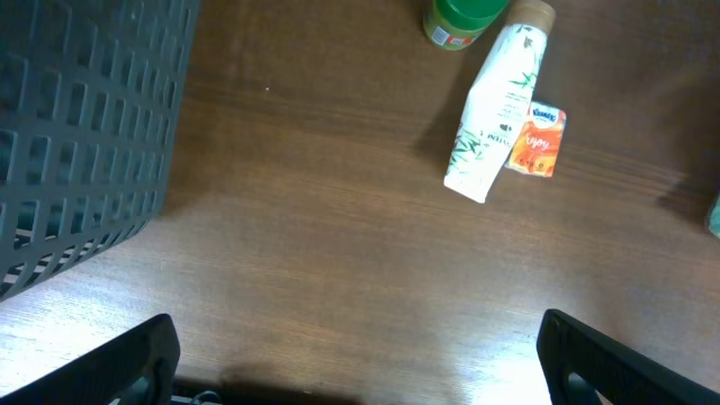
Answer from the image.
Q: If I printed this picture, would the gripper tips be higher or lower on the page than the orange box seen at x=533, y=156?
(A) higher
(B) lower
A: (B) lower
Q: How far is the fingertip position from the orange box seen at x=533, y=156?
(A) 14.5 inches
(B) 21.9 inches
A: (A) 14.5 inches
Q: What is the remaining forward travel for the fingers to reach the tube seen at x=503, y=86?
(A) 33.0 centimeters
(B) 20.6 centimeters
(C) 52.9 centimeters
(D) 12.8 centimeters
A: (A) 33.0 centimeters
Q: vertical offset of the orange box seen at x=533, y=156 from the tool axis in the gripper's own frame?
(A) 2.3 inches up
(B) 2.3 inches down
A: (B) 2.3 inches down
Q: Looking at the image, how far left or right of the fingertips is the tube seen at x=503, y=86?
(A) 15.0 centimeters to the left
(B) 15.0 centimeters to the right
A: (B) 15.0 centimeters to the right
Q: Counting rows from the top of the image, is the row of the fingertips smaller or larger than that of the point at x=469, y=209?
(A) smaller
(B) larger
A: (B) larger
